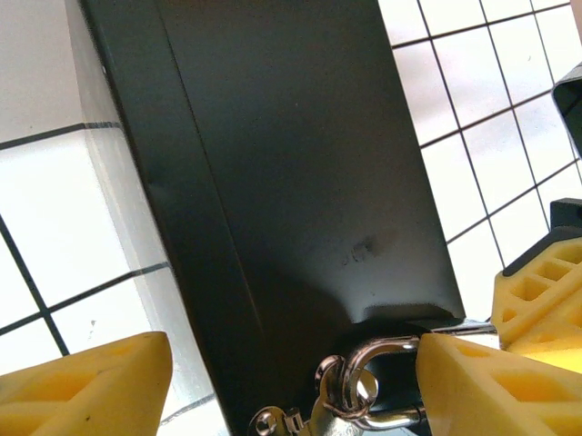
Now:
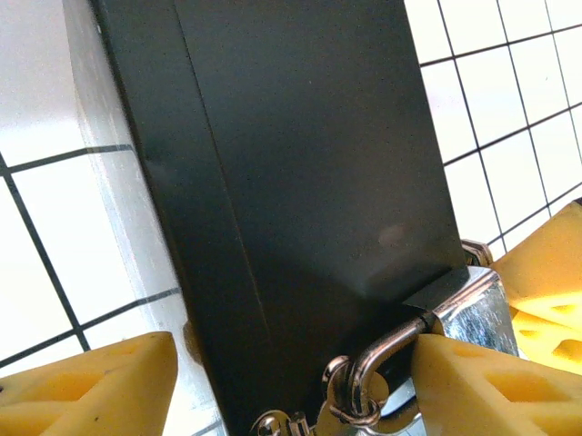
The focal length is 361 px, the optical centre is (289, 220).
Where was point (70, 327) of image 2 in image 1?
[37, 310]
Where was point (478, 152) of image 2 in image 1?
[460, 133]
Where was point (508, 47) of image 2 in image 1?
[488, 28]
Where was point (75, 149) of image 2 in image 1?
[39, 133]
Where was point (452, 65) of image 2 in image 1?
[429, 47]
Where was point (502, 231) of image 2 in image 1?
[489, 213]
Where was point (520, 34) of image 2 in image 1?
[500, 15]
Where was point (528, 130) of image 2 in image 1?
[512, 111]
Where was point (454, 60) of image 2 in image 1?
[431, 41]
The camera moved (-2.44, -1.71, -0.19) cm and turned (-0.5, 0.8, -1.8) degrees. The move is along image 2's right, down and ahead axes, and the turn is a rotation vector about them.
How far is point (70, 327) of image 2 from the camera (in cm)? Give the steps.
In image 1: (37, 310)
Lens distortion: small
With the camera's turn undone = (37, 310) rotated by (0.5, -0.8, 1.8) degrees = (27, 299)
Disparity in x = 27 - 70 = -43 px
Pixels from centre = 27 - 289 = -262 px
Depth = (focal length * move right - pixels from centre * move ahead) / disparity = (361 * (-2.44) - (-262) * (-0.19)) / (-43) = (-880.84 - 49.78) / (-43) = -930.62 / (-43) = 21.6 cm
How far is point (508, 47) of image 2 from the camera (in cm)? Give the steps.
In image 1: (488, 28)
Lens distortion: small
With the camera's turn undone = (488, 28) rotated by (0.5, -0.8, 1.8) degrees = (488, 32)
Disparity in x = 488 - 508 = -20 px
Pixels from centre = 488 - 289 = 199 px
Depth = (focal length * move right - pixels from centre * move ahead) / disparity = (361 * (-2.44) - 199 * (-0.19)) / (-20) = (-880.84 - (-37.81)) / (-20) = -843.03 / (-20) = 42.2 cm
